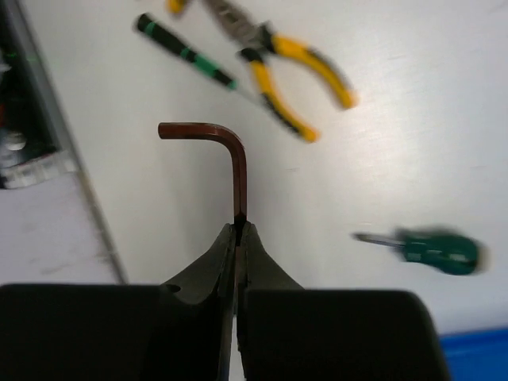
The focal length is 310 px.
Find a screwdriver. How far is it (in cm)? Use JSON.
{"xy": [147, 25], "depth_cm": 25.9}
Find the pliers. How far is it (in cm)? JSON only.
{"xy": [258, 41], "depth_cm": 24.7}
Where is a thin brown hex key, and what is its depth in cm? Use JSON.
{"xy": [198, 131], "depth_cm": 12.0}
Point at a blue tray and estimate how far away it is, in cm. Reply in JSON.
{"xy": [477, 356], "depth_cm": 25.9}
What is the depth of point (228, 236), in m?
0.125
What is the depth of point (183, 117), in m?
0.282
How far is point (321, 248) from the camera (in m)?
0.285
